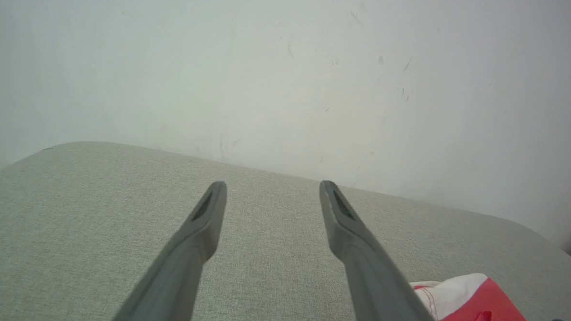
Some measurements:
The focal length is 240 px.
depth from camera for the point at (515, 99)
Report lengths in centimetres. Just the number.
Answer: 57.5
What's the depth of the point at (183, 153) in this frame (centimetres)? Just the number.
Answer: 61.5
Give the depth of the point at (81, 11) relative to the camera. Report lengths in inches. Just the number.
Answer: 18.8
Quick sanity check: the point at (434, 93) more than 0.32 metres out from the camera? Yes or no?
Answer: Yes.
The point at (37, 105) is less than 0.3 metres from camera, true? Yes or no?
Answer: No.
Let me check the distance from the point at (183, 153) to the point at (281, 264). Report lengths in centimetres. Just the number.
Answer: 46.8
